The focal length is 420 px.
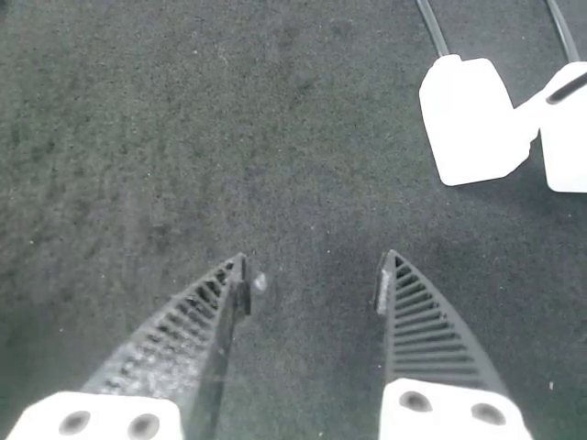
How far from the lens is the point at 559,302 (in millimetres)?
156

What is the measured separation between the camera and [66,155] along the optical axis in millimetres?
195

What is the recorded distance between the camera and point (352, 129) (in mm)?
186

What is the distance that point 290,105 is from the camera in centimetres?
19.2

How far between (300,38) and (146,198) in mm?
106

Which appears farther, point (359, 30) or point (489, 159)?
point (359, 30)

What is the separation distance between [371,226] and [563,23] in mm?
137

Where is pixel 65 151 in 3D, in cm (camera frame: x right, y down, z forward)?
(-10.4, -2.9, 19.6)

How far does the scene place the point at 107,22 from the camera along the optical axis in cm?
21.7

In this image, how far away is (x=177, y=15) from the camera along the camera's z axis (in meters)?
0.214

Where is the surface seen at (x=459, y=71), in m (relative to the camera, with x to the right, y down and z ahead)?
(0.068, -0.057, 0.168)

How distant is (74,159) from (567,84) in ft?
0.643

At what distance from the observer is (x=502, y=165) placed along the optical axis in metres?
0.161

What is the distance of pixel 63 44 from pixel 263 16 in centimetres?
10.4

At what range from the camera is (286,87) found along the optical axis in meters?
0.196

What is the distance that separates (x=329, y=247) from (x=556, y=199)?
93mm

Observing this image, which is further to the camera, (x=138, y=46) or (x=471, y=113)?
(x=138, y=46)

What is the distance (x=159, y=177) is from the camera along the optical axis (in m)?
0.187

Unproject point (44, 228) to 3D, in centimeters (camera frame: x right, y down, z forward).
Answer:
(-10.7, 0.7, 18.4)

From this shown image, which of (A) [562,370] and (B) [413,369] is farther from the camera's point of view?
(A) [562,370]

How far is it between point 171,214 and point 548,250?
153mm

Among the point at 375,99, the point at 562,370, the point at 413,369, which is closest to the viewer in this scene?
the point at 413,369

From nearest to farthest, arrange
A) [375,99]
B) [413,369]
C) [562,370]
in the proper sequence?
[413,369] → [562,370] → [375,99]
